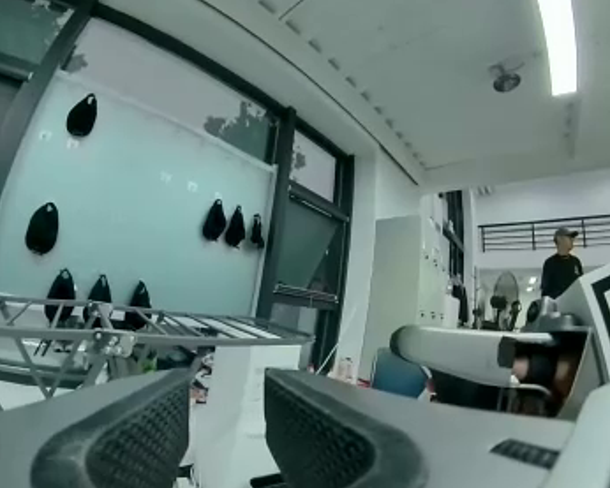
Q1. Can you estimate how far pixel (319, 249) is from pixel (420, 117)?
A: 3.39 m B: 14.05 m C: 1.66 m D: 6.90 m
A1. C

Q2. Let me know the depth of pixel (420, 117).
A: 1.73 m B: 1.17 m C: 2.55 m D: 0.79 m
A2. C

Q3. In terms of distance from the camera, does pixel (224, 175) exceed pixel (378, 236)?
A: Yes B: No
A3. B

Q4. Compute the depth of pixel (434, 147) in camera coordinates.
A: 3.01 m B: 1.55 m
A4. A

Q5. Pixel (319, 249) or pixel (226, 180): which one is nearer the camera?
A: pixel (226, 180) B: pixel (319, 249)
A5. A

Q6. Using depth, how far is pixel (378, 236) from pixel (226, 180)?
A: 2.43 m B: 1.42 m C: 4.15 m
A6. B

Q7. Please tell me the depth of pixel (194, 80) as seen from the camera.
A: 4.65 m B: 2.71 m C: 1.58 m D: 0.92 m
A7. C

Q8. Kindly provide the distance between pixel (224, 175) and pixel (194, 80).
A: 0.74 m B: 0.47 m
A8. A

